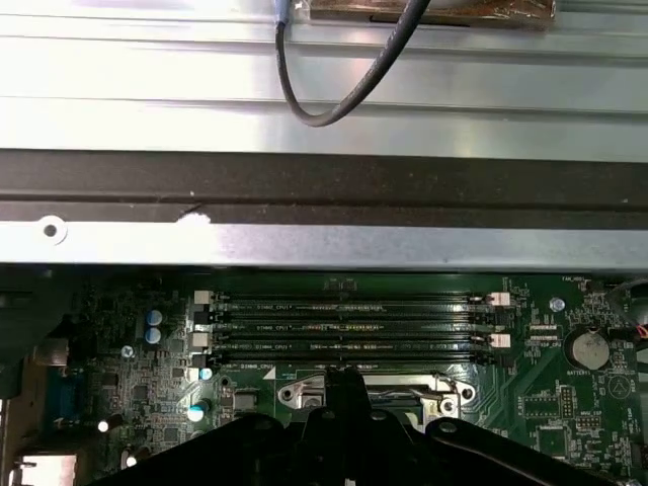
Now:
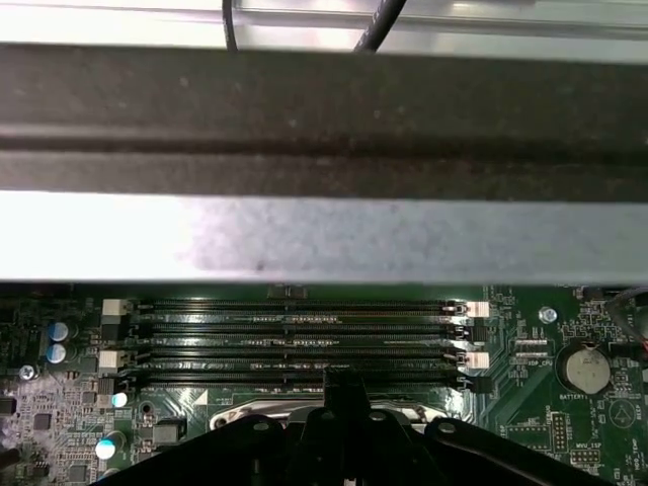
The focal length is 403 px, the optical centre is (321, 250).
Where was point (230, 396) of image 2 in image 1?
[294, 372]
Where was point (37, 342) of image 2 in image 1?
[133, 327]
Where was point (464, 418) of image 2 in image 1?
[488, 390]
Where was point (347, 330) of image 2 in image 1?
[391, 317]
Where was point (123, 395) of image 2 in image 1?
[208, 370]
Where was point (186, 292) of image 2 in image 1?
[257, 285]
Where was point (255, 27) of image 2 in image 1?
[304, 58]
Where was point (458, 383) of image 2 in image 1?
[484, 360]
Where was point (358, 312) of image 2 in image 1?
[400, 302]
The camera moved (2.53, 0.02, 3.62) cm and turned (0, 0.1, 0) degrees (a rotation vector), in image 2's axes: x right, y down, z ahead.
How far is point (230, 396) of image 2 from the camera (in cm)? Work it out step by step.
Match in image 1: (294, 372)
Lens distortion: small
Without the rotation = (294, 372) rotated by (0, -0.1, 0) degrees = (293, 372)
Disparity in x = 293 - 230 = 63 px
Pixels from centre = 293 - 321 = -28 px
Depth = (focal length * move right - pixels from centre * move ahead) / disparity = (403 * 2.53 - (-28) * 3.62) / 63 = (1019.59 - (-101.36)) / 63 = 1120.95 / 63 = 17.8 cm
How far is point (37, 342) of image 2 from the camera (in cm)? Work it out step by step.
Match in image 1: (133, 327)
Lens distortion: small
Without the rotation = (133, 327) rotated by (0, -0.1, 0) degrees = (132, 327)
Disparity in x = 132 - 37 = 95 px
Pixels from centre = 132 - 321 = -189 px
Depth = (focal length * move right - pixels from centre * move ahead) / disparity = (403 * 2.53 - (-189) * 3.62) / 95 = (1019.59 - (-684.18)) / 95 = 1703.77 / 95 = 17.9 cm
